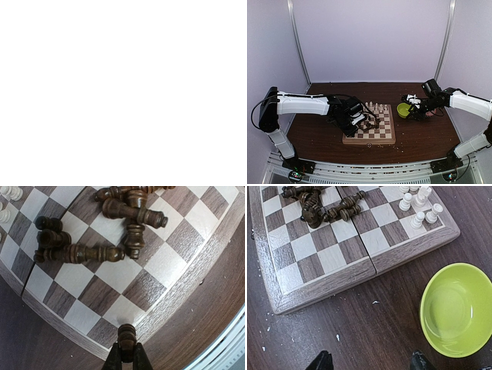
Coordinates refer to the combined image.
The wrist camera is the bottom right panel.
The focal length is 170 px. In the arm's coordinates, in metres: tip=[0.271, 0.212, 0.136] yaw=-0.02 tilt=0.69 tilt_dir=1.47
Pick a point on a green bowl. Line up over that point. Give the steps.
Green bowl: pixel (459, 309)
Where the gripper would land: (365, 335)
Gap right in the picture ≈ 0.131 m
Gap up in the picture ≈ 0.028 m
Picture right, in the arm's axes = (cos(yaw), sin(yaw)) = (cos(-0.02), sin(-0.02)) = (1.000, -0.020)
Picture up, in the arm's axes = (-sin(yaw), cos(yaw)) = (0.020, 1.000)
Move = gap right × picture right + gap up × picture up = 0.131 × (1.000, -0.020) + 0.028 × (0.020, 1.000) = (0.132, 0.025) m
Target = tip + move = (0.271, 0.212) + (0.132, 0.025) = (0.403, 0.237) m
Distance to move = √(0.132² + 0.025²) = 0.134 m
Already lined up (within 0.02 m)? 0.134 ≥ 0.02, so no
